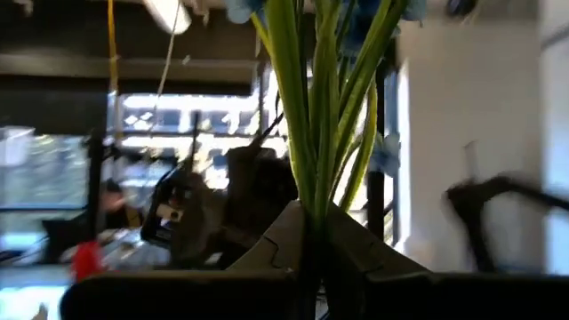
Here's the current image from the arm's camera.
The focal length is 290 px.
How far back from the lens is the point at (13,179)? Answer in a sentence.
The camera depth at the point at (13,179) is 2.63 metres.
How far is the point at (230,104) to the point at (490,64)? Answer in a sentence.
The straight-line distance between the point at (230,104) and the point at (490,64) is 2.68 metres.
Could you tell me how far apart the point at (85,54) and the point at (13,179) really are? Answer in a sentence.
In the real scene, the point at (85,54) and the point at (13,179) are separated by 1.33 metres, point to point.
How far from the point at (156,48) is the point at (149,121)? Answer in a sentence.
A string stretched from the point at (149,121) to the point at (156,48) would measure 0.72 metres.
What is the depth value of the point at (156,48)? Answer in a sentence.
The image puts the point at (156,48) at a depth of 2.80 metres.
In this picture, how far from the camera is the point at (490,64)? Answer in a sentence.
The point at (490,64) appears at a camera distance of 2.91 metres.
